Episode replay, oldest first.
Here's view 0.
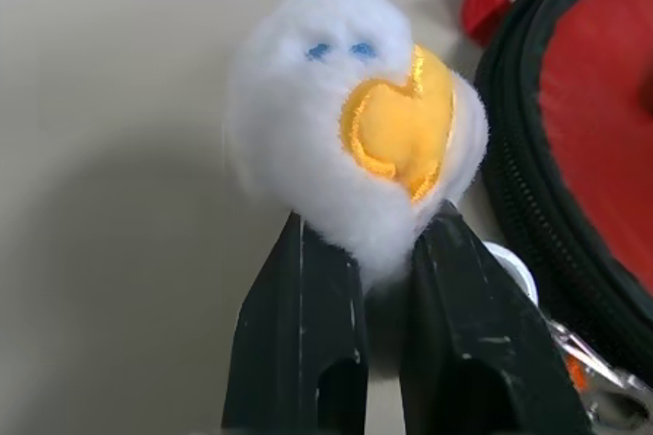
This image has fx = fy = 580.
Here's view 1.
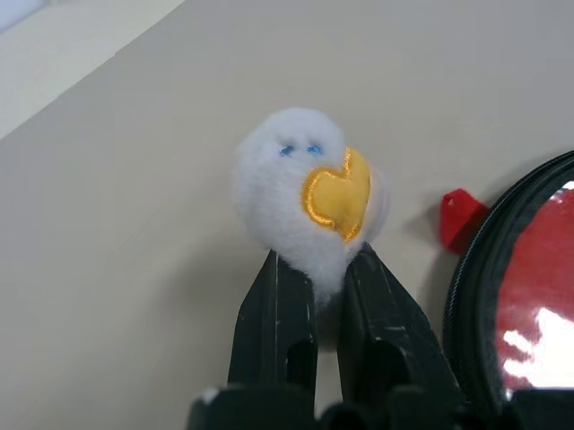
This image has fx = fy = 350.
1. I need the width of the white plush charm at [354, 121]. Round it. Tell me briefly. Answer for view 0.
4 centimetres, roughly.
